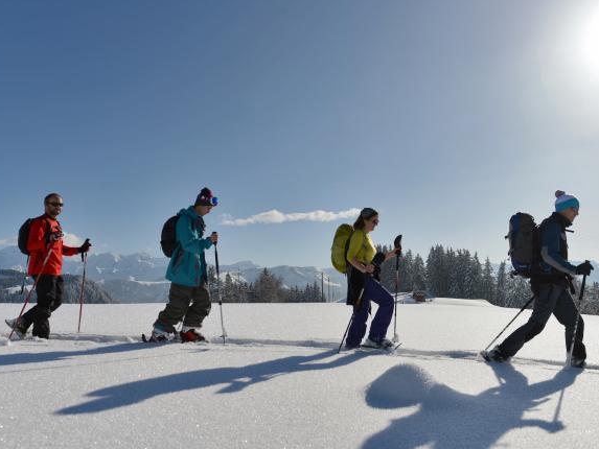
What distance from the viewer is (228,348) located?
4.94 meters

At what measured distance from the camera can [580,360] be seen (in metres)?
4.50

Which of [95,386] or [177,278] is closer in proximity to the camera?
[95,386]

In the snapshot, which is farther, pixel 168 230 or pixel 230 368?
pixel 168 230

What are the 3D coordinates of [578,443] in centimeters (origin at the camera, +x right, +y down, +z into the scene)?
(169, 132, 229)

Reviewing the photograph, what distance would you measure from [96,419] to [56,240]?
4236 millimetres

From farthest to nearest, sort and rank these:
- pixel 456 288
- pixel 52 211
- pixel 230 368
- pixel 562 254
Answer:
pixel 456 288, pixel 52 211, pixel 562 254, pixel 230 368

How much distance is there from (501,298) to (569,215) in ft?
277

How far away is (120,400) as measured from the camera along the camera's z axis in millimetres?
2704

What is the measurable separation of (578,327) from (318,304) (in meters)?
11.2

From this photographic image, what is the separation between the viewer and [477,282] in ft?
242

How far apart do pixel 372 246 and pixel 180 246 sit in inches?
108

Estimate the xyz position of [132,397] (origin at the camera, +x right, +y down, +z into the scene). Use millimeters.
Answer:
(-1209, 1252, 2781)

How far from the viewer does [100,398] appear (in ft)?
9.00

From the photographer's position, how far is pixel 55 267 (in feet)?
18.7

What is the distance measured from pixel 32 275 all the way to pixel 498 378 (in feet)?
20.4

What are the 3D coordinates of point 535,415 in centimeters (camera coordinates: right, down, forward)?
(174, 140, 278)

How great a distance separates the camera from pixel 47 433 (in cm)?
218

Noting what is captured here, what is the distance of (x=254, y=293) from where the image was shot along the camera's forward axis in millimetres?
70919

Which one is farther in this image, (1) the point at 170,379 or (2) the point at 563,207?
(2) the point at 563,207

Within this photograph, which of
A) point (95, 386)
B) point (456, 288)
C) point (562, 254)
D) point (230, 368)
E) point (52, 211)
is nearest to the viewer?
point (95, 386)

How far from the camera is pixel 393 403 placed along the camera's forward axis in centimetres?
285

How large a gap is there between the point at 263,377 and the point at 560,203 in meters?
4.30
